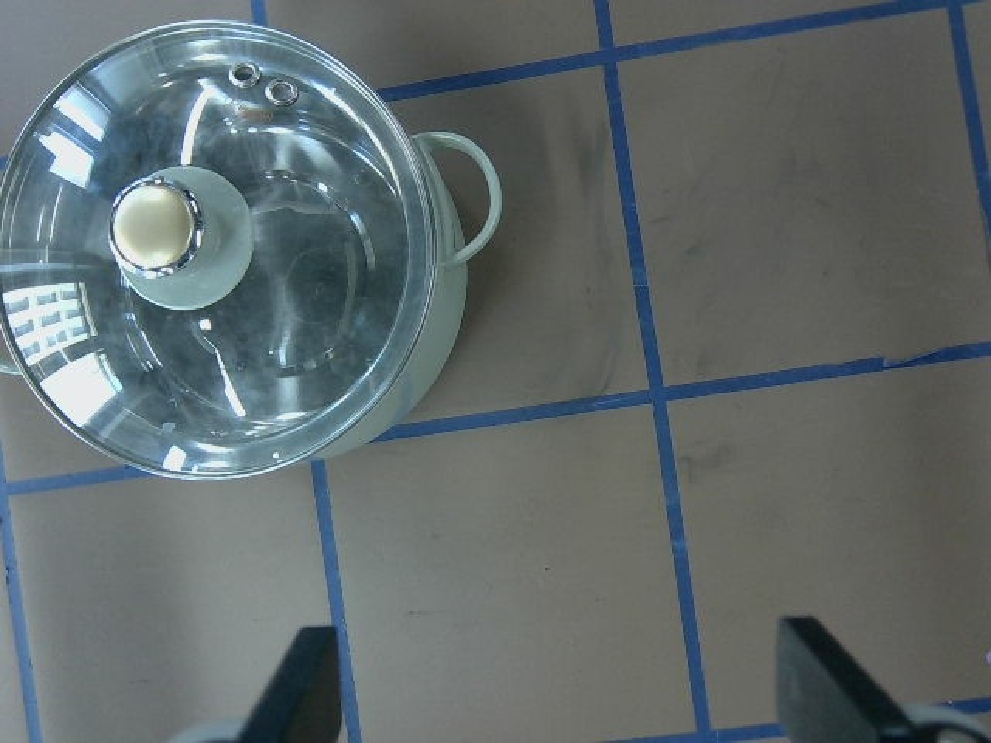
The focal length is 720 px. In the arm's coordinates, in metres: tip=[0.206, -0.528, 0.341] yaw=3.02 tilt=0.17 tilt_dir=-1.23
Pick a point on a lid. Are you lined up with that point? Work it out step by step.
Lid: at (219, 240)
Going straight down, the gripper lands at: (555, 481)
Error right in the picture ~ -0.154 m
Error up in the picture ~ 0.132 m
Picture right, in the arm's axes = (cos(yaw), sin(yaw)) = (cos(3.02), sin(3.02)) = (-0.993, 0.121)
Picture up, in the arm's axes = (-sin(yaw), cos(yaw)) = (-0.121, -0.993)
Move = error right * picture right + error up * picture up = -0.154 * (-0.993, 0.121) + 0.132 * (-0.121, -0.993) = (0.137, -0.150) m
Target = tip + move = (0.206, -0.528) + (0.137, -0.150) = (0.343, -0.678) m
Distance to move = sqrt(0.137**2 + (-0.150)**2) = 0.203 m
Lined up (within 0.02 m)? 0.203 >= 0.02, so no
